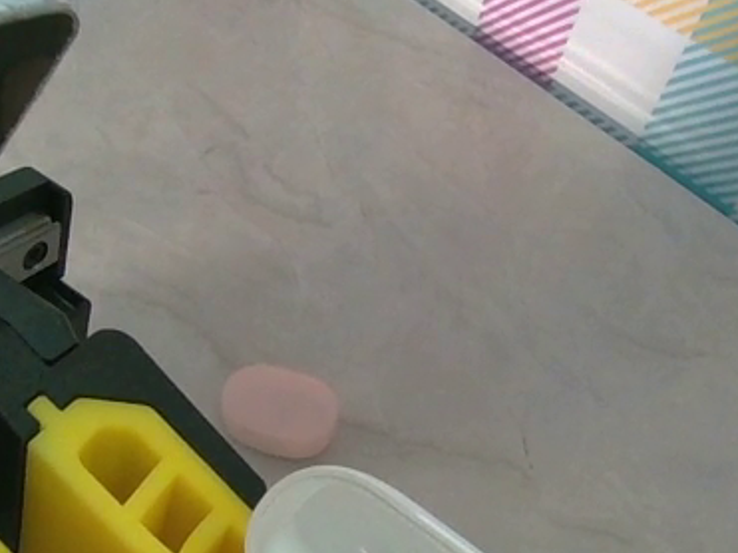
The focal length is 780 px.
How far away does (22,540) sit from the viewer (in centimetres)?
11.3

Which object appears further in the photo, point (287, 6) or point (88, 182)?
point (287, 6)

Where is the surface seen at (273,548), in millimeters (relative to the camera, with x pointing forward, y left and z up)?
(100, 13, -36)

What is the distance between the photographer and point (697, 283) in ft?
1.687

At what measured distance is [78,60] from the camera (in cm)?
59.3

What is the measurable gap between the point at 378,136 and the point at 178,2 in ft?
0.738

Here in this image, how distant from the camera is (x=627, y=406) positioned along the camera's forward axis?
441 mm

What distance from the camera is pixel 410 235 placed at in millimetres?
511

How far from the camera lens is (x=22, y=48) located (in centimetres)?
7.1

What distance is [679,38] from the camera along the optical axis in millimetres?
564

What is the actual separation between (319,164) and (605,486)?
0.283m

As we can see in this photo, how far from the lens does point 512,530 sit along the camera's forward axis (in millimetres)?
381

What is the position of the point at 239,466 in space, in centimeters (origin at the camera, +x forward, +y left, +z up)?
(12.1, 2.1, -3.0)

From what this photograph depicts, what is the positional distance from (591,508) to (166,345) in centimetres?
24.3

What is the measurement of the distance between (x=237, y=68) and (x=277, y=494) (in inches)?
21.64

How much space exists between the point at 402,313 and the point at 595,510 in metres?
0.154

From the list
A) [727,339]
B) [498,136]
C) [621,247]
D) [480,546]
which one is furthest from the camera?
[498,136]

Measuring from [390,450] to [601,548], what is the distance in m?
0.115

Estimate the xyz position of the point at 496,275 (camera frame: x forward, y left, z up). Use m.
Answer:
(0.497, -0.079, 0.000)

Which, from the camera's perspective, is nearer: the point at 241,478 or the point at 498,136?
the point at 241,478

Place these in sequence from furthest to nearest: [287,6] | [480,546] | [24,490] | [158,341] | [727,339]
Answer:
[287,6] → [727,339] → [158,341] → [480,546] → [24,490]

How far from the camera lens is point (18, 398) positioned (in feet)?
0.346

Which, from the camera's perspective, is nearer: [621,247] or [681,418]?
[681,418]
